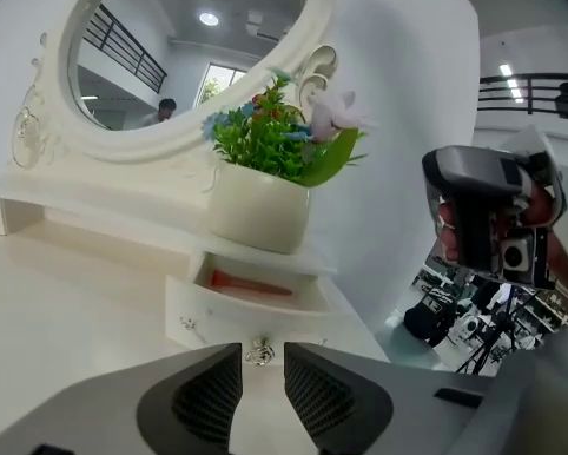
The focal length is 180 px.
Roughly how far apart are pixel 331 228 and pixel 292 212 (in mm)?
214

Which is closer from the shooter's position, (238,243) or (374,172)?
(238,243)

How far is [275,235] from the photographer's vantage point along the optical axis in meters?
0.193

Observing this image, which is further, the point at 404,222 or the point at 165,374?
the point at 404,222

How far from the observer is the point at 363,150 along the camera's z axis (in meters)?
0.348

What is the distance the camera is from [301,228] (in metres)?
0.211

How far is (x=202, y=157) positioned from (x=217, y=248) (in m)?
0.173

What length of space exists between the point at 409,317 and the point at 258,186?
268.5 centimetres

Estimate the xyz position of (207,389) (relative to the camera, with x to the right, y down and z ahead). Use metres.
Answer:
(-0.033, 0.072, 0.055)

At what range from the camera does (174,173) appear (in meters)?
0.259

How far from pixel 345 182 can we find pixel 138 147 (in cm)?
37.8

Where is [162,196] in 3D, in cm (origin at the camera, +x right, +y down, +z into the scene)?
(-20.2, -5.9, 26.2)

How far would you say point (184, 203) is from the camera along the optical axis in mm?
271

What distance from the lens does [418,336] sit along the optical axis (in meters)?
1.749

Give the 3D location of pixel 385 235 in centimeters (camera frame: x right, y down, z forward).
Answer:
(26.0, 1.3, 42.7)

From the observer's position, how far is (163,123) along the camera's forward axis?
22.3 centimetres

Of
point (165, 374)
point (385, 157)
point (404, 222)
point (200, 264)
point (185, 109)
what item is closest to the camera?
point (165, 374)

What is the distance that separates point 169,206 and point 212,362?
0.231m

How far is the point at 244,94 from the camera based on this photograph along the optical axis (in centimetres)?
22.9

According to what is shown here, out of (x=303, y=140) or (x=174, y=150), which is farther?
(x=174, y=150)

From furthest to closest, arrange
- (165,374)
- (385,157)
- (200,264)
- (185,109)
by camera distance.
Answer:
(385,157)
(185,109)
(200,264)
(165,374)

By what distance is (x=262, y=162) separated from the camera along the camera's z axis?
18.0 centimetres

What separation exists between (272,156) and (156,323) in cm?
22.9
